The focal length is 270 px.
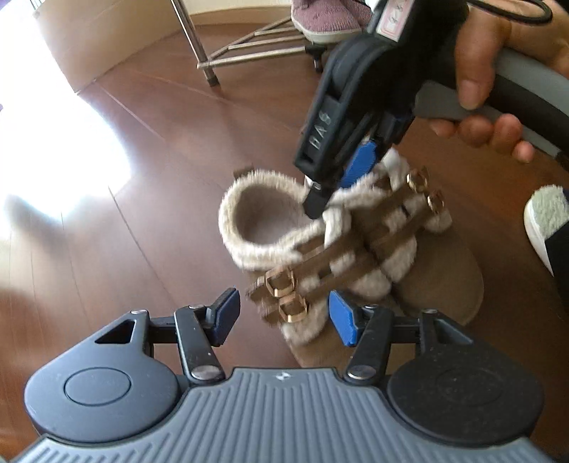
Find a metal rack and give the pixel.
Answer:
(248, 46)

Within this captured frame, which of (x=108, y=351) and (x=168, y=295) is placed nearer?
(x=108, y=351)

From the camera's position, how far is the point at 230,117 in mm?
407

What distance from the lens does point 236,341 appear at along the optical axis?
0.233m

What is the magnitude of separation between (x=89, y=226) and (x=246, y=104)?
1.123 ft

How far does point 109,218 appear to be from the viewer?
1.162 ft

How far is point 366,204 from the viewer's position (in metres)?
0.160

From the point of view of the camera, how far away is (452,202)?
0.263 metres

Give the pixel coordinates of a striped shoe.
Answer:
(328, 17)

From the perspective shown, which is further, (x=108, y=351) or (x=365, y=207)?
(x=365, y=207)

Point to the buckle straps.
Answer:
[285, 291]

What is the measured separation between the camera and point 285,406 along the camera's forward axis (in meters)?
0.051

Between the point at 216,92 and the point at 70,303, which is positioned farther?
the point at 216,92

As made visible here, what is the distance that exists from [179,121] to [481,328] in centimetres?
54.7

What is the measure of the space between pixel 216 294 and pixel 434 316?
0.220 metres

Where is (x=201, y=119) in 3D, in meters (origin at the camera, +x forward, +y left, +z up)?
(0.426, 0.150, 0.202)

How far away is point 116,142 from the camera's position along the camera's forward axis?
46.9cm

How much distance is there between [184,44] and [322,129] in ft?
3.279

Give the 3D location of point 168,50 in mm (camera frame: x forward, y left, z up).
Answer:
(769, 449, 700)

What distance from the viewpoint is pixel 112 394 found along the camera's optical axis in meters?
0.046
